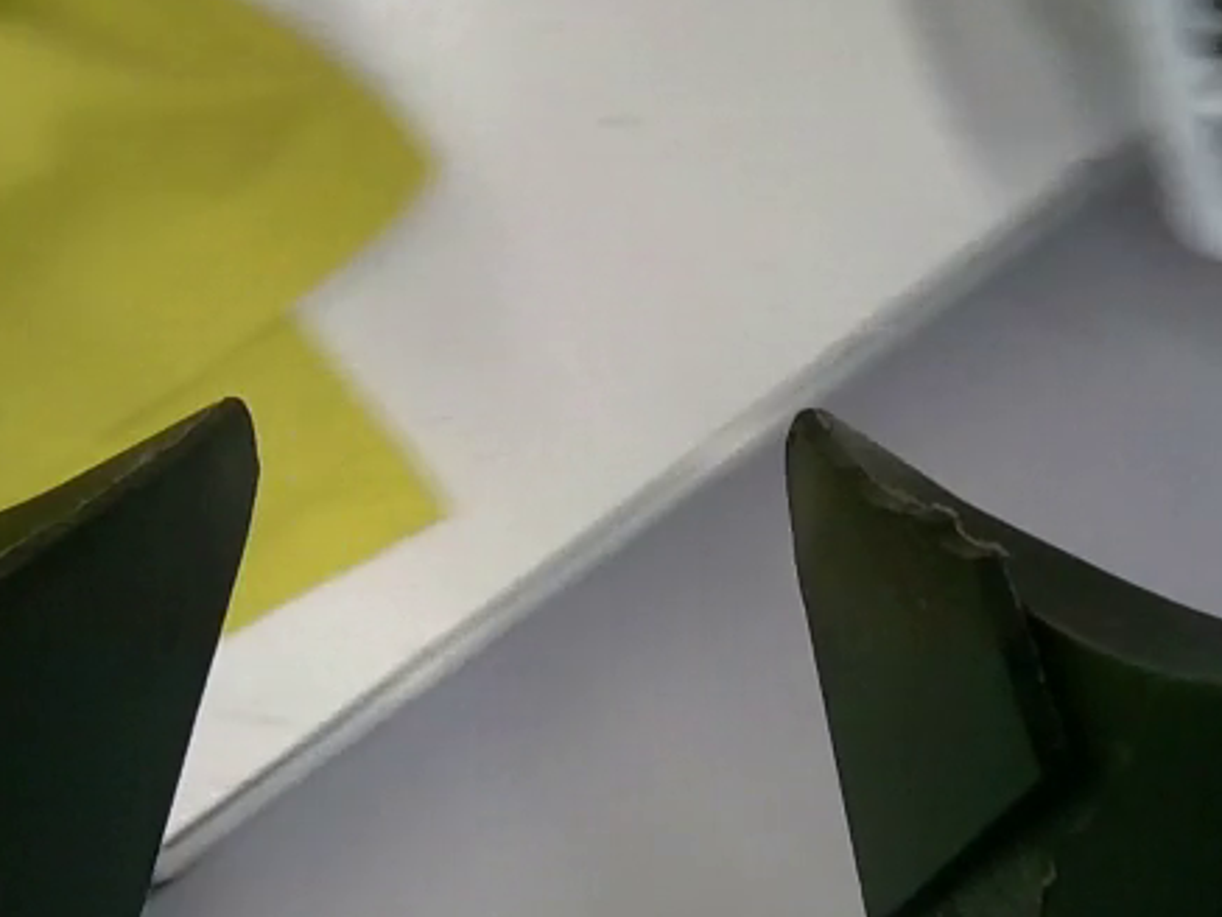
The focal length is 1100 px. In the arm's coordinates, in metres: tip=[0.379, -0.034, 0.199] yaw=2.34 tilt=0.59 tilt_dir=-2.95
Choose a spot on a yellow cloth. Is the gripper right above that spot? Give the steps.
Yellow cloth: pixel (15, 185)
Where the gripper would land: (318, 126)
Error right in the image ≈ -0.081 m
Error up in the image ≈ -0.009 m
Image right, in the arm's axes = (cos(yaw), sin(yaw)) = (cos(2.34), sin(2.34)) = (-0.696, 0.718)
Image up, in the arm's axes = (-sin(yaw), cos(yaw)) = (-0.718, -0.696)
Move = error right · image right + error up · image up = -0.081 · (-0.696, 0.718) + (-0.009) · (-0.718, -0.696) = (0.063, -0.052) m
Goal = tip + move = (0.379, -0.034) + (0.063, -0.052) = (0.442, -0.086) m
Distance to move = √(0.063² + (-0.052)²) = 0.082 m
Lined up (within 0.02 m)? 0.082 ≥ 0.02, so no
